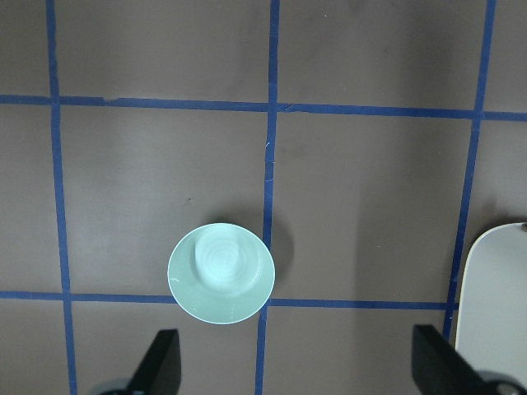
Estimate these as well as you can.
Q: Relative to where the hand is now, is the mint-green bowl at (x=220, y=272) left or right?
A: Left
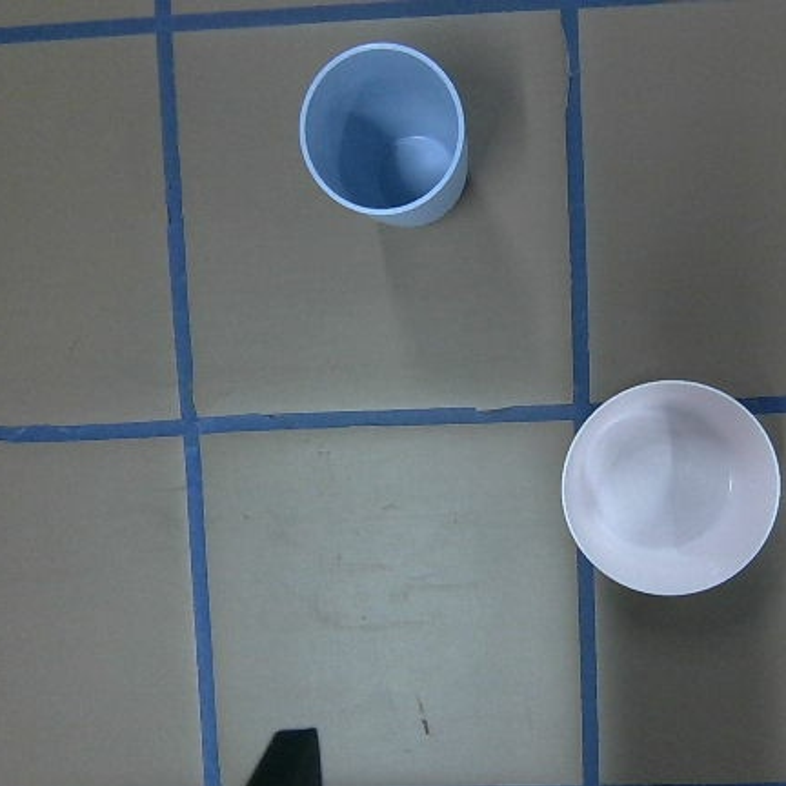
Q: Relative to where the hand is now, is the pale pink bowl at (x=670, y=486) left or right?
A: Right
